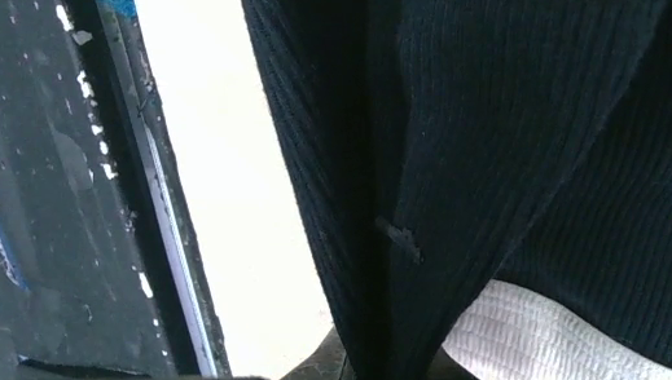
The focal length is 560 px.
Input: Estimate how far from the lens the surface at (442, 285) is. Answer in inches.
Output: The surface at (442, 285) is at a depth of 3.4 in.
Input: Which sits further from the lens, the surface at (64, 66) or the surface at (543, 367)?
Output: Comparing how far the surface at (543, 367) and the surface at (64, 66) are from the camera, the farther is the surface at (64, 66).
Input: From where this photo was taken, how far away is the surface at (637, 211) (inches)?
Output: The surface at (637, 211) lies at roughly 4.2 in from the camera.
Input: Quick one: depth of the surface at (461, 60) (inches)?
Output: Seen from the camera, the surface at (461, 60) lies at a depth of 3.2 in.
Input: Would you say the surface at (273, 308) is behind the surface at (499, 308), depth-wise, from the camera's view? (yes/no)
Output: Yes
